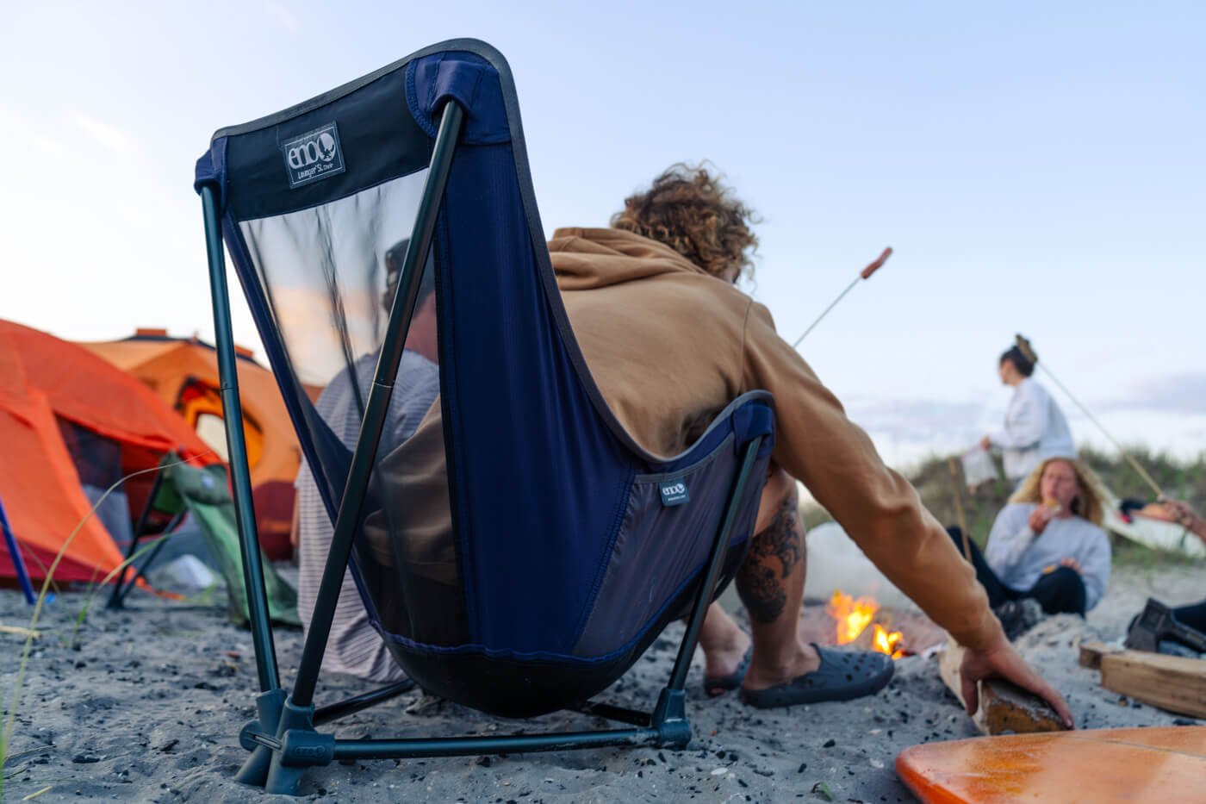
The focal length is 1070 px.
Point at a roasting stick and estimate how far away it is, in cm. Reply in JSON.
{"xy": [1085, 411], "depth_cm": 371.0}
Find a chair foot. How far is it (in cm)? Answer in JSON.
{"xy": [261, 727], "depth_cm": 119.0}
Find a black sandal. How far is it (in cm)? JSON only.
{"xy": [829, 680], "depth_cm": 174.9}
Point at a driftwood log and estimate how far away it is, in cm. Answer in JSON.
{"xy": [998, 701], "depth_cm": 156.0}
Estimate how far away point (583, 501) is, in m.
1.19
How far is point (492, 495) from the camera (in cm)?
114.9
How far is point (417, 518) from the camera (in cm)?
121.1
